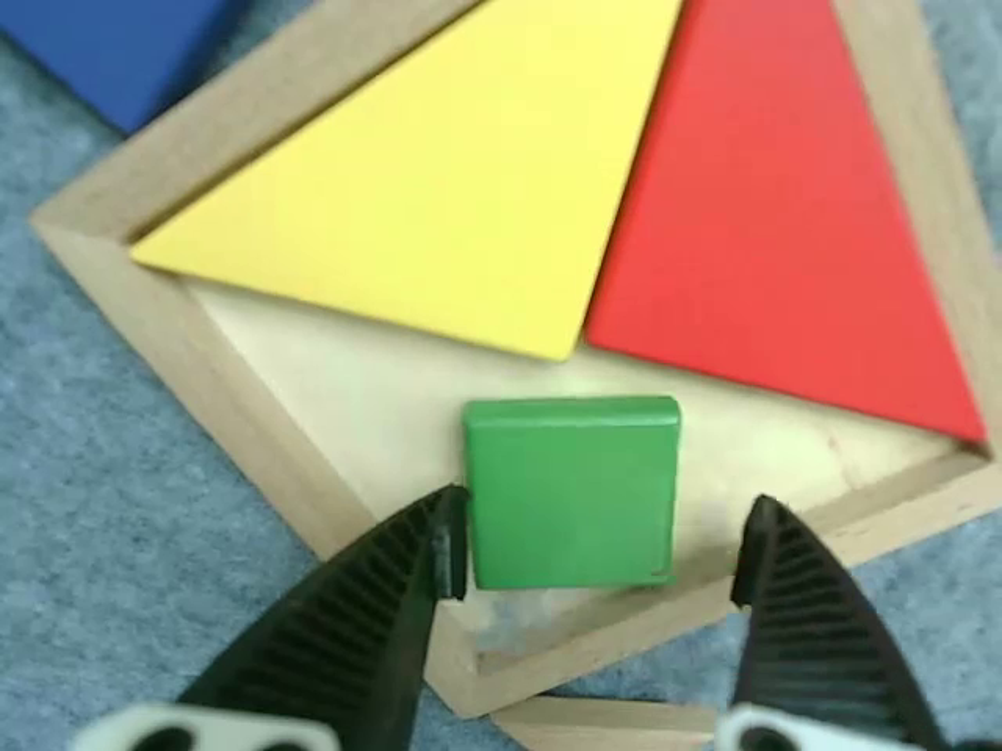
how wide would u say the green square located at (572,493) is
(Unit: millimeters)
34 millimetres
How far does the camera sit from the large yellow triangle located at (439,172)? (Unit: millimeters)
99 millimetres
